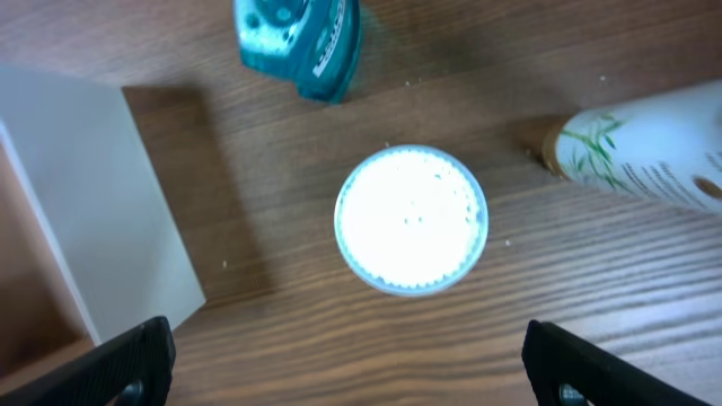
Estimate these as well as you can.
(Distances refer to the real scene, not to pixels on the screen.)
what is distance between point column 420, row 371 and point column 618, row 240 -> 17.9cm
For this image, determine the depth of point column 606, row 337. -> 27.4cm
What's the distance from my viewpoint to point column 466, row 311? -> 28.2cm
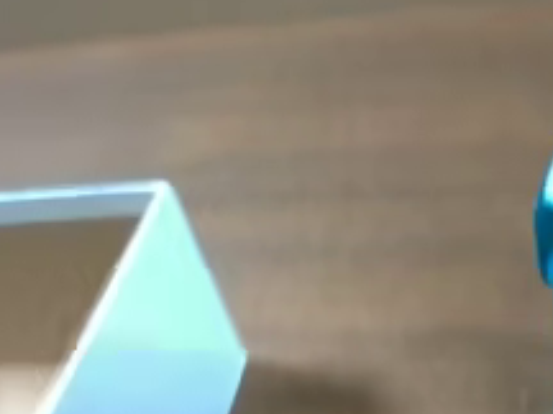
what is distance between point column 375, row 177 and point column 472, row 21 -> 18.1cm
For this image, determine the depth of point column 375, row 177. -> 46.7cm
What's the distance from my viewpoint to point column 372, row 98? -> 53.3cm
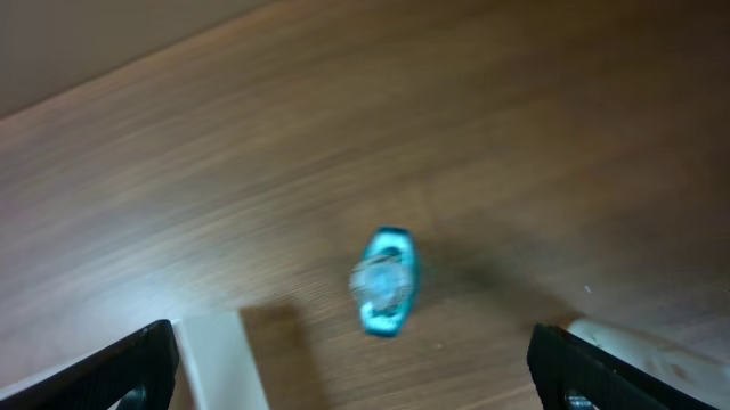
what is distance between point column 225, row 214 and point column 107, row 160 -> 17.5cm
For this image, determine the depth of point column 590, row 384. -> 7.2cm
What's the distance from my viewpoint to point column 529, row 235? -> 36.8cm
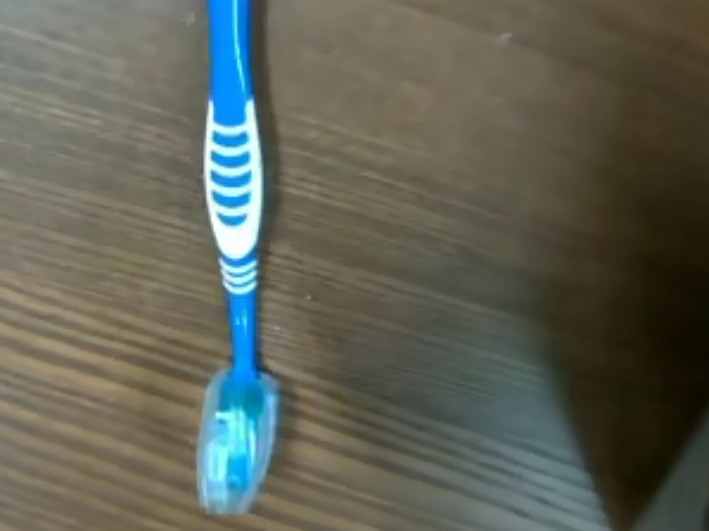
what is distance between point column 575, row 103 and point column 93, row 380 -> 14.7cm
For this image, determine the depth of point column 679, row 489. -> 22.6cm
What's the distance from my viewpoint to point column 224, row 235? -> 18.0cm
